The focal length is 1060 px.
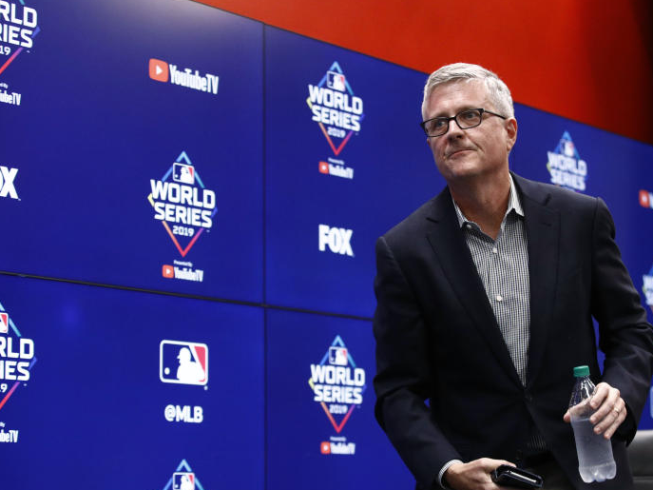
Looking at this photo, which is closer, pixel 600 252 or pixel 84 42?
pixel 600 252

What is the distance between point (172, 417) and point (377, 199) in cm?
136

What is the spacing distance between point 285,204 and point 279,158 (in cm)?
18

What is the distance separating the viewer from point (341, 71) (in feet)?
14.4

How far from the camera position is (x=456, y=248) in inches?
99.1

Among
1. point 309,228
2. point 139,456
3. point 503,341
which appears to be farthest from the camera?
point 309,228

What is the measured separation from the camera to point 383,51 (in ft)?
15.4

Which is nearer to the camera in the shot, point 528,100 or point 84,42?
point 84,42

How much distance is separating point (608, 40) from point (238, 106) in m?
2.73

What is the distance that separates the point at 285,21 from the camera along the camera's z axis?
171 inches

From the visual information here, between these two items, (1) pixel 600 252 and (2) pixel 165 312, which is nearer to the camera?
(1) pixel 600 252

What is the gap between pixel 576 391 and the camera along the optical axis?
7.73 feet

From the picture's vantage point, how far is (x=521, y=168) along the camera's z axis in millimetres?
5010

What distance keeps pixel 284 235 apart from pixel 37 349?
1109 mm

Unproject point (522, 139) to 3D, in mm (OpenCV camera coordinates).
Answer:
(930, -501, 5053)

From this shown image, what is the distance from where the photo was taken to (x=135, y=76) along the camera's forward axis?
3745 mm

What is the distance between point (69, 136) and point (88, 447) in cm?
102

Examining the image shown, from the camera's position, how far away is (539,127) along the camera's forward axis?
16.9 feet

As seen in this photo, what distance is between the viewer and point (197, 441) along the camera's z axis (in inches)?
143

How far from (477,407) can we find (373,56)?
2483 mm

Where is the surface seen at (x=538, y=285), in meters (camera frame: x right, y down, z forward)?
(0.49, 0.09, 2.44)

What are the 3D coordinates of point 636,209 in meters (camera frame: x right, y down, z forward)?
(1.63, -0.19, 5.60)

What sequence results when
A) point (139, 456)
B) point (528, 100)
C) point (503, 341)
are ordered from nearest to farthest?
1. point (503, 341)
2. point (139, 456)
3. point (528, 100)
